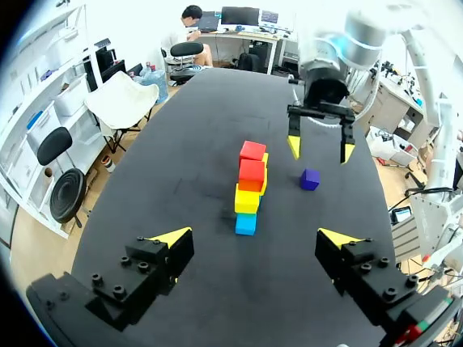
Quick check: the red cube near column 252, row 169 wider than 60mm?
no
